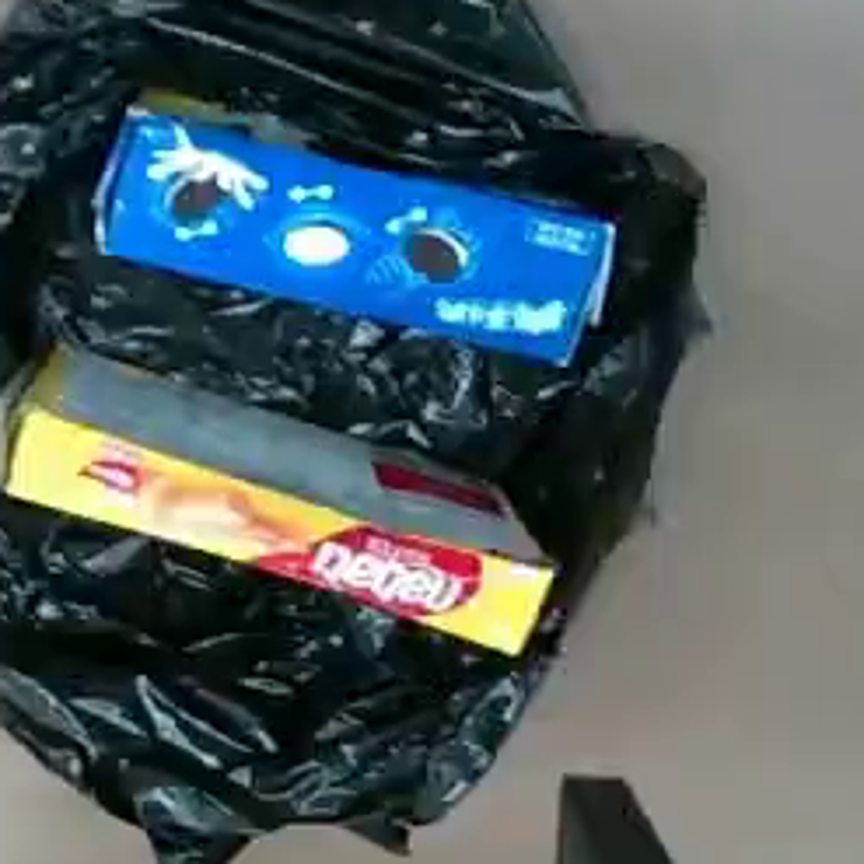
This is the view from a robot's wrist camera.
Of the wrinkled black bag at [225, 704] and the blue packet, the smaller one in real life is the blue packet.
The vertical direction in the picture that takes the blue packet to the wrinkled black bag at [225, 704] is down.
